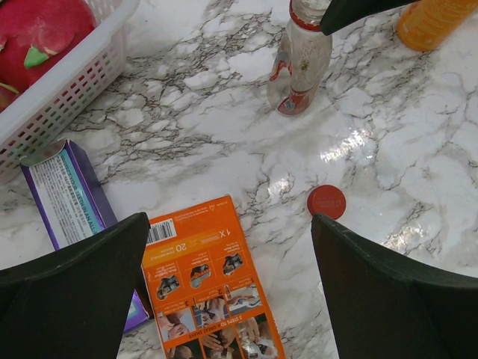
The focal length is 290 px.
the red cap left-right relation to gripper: Right.
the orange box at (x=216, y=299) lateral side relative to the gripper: Left.
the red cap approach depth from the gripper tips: 10 cm.
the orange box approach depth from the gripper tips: 1 cm.
